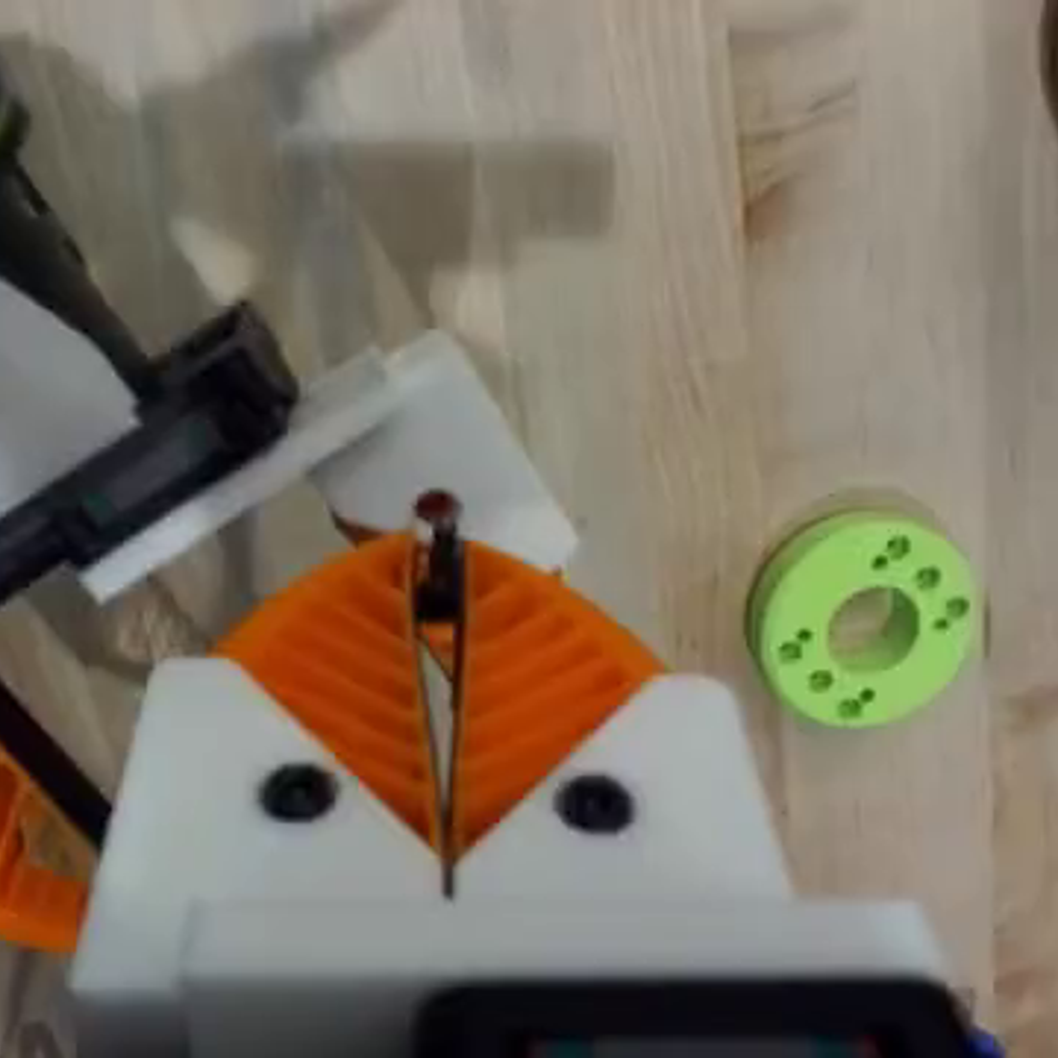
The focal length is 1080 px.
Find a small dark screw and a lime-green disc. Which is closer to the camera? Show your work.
Small dark screw: pixel (592, 797), depth ≈ 13.9 cm
Lime-green disc: pixel (865, 592), depth ≈ 43.8 cm
Comparison: 13.9 < 43.8
Closer to the camera: small dark screw
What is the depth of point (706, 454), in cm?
41.5
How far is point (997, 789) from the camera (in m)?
0.474
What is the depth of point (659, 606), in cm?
43.2
